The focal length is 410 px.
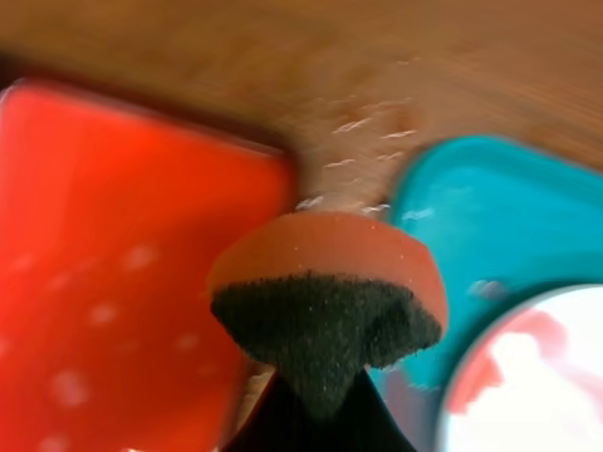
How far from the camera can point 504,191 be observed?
9.74 inches

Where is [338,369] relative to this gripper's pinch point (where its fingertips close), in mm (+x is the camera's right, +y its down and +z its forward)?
(3, -8, -21)

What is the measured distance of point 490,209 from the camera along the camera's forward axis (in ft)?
0.813

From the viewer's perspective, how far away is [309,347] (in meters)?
0.076

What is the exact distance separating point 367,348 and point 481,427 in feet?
0.715

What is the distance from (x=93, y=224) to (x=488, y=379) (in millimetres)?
255

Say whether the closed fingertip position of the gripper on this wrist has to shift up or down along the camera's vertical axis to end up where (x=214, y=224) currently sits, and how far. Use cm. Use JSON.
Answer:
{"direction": "up", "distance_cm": 3.5}

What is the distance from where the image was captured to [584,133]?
252 mm

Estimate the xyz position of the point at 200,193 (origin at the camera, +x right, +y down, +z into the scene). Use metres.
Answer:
(-0.059, -0.019, 0.242)

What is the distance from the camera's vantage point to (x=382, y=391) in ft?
0.812

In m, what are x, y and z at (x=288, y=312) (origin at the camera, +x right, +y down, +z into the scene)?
(-0.002, 0.017, 0.079)

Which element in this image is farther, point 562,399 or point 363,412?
point 562,399

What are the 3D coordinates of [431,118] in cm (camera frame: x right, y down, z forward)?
(8.1, -6.7, 25.0)

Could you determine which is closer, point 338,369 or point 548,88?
point 338,369

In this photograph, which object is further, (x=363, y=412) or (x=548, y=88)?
(x=548, y=88)

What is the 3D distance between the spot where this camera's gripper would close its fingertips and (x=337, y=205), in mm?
161

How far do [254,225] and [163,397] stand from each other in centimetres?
11.5

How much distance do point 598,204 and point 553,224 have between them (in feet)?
0.100

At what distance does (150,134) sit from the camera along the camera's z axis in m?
0.241

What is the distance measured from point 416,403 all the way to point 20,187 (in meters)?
0.266

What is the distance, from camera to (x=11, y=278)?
23.9 cm

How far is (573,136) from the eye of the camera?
0.828ft

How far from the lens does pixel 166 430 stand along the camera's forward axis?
0.244 m

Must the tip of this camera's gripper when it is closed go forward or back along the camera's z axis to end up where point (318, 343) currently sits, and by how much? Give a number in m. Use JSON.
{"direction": "back", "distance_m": 0.019}

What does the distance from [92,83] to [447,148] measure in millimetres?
212
